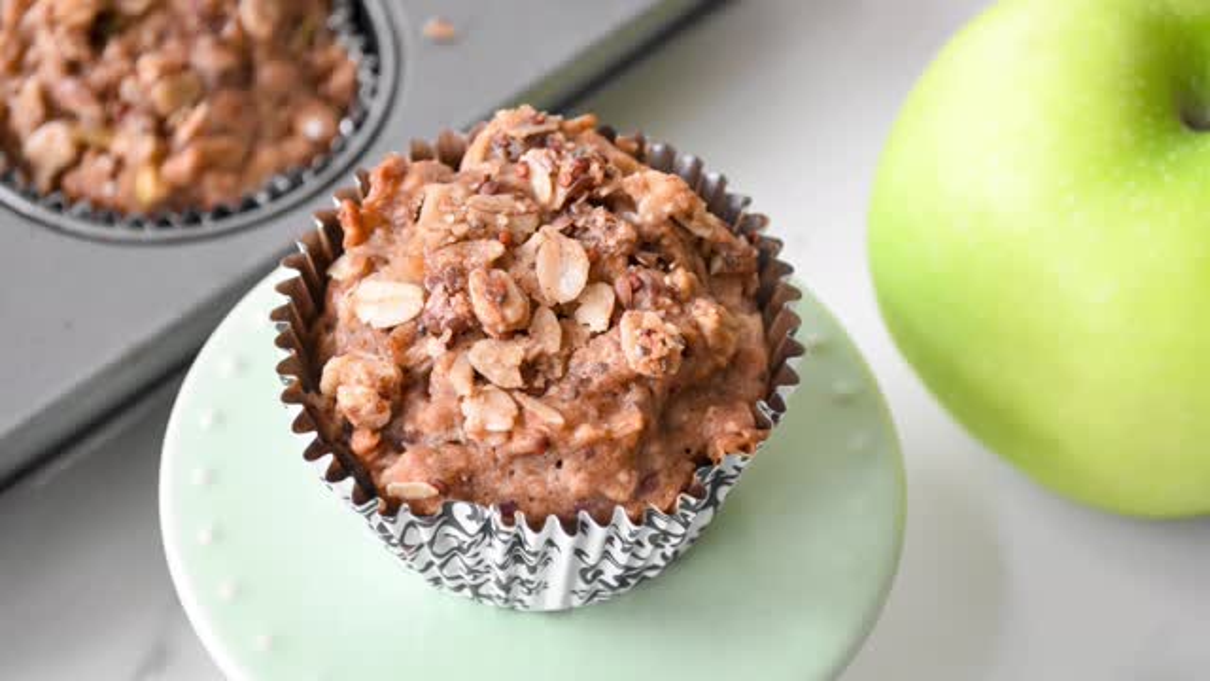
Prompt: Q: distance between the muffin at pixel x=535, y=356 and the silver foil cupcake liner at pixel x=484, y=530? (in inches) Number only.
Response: 1.0

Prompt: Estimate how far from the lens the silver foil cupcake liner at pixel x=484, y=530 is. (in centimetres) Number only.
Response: 29.6

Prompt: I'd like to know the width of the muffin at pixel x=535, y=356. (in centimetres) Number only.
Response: 6.9

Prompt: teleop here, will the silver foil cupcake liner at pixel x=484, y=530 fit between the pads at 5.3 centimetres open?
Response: No.

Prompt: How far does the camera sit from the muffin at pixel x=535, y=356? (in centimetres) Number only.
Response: 29.6

